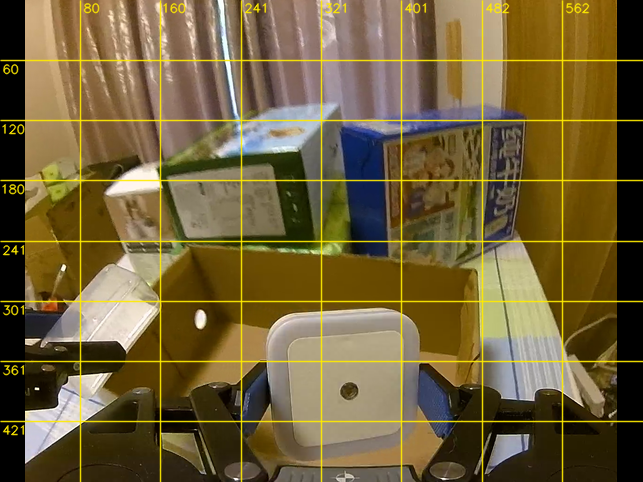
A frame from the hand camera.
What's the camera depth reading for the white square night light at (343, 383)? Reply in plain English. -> Roughly 10.6 centimeters.
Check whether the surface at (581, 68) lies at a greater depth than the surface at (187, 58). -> no
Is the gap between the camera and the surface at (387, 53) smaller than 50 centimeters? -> no
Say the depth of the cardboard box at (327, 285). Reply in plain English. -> Close to 37.6 centimeters.
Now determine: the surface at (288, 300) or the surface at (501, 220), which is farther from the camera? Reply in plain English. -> The surface at (501, 220), it's more distant.
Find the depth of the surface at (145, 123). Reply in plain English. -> The camera is 143.8 centimeters from the surface at (145, 123).
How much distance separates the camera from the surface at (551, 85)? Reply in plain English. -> Approximately 45.4 centimeters.
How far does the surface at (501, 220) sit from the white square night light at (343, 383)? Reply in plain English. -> Estimated: 51.3 centimeters.
